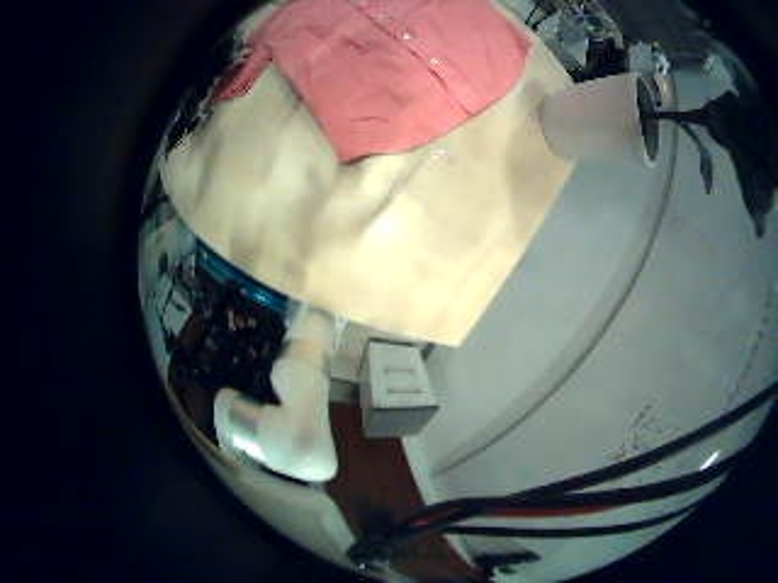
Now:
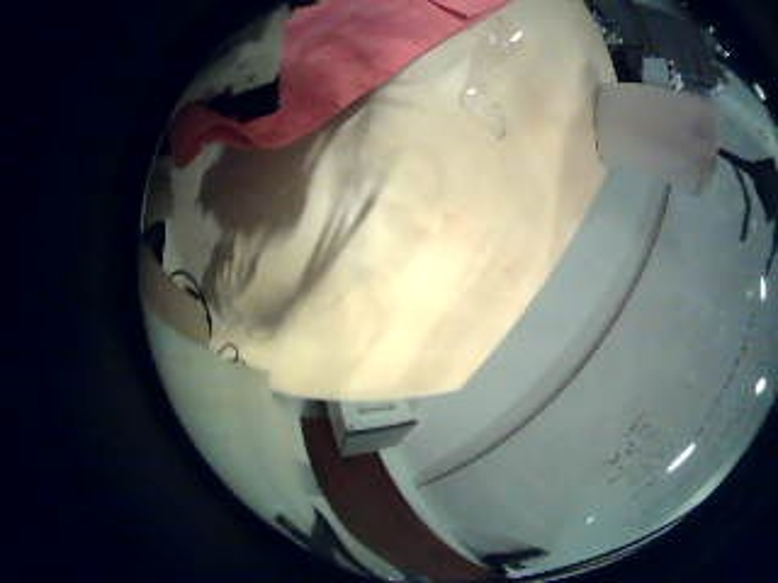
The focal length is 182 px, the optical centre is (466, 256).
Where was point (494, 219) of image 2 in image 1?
[458, 207]
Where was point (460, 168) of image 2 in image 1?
[431, 182]
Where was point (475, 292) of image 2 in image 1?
[454, 253]
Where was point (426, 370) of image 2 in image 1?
[427, 311]
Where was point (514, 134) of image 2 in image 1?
[462, 158]
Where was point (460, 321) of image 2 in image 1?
[447, 274]
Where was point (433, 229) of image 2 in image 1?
[421, 212]
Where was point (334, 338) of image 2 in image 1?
[371, 270]
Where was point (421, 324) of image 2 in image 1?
[420, 269]
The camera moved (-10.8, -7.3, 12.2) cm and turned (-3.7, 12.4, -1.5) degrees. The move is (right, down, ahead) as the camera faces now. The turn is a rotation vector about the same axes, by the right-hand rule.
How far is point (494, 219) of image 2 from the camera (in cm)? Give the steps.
In image 1: (458, 207)
Lens distortion: small
Corrected for the turn = (458, 207) rotated by (3.7, -12.4, 1.5) degrees = (418, 191)
Disparity in x = 418 - 494 = -76 px
Pixels from centre = 418 - 466 = -48 px
Depth = (focal length * move right - pixels from centre * move ahead) / disparity = (182 * (-10.8) - (-48) * 12.2) / (-76) = (-1965.6 - (-585.6)) / (-76) = -1380 / (-76) = 18.2 cm
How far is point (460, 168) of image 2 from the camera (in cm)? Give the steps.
In image 1: (431, 182)
Lens distortion: small
Corrected for the turn = (431, 182) rotated by (3.7, -12.4, 1.5) degrees = (388, 161)
Disparity in x = 388 - 460 = -72 px
Pixels from centre = 388 - 466 = -78 px
Depth = (focal length * move right - pixels from centre * move ahead) / disparity = (182 * (-10.8) - (-78) * 12.2) / (-72) = (-1965.6 - (-951.6)) / (-72) = -1014 / (-72) = 14.1 cm
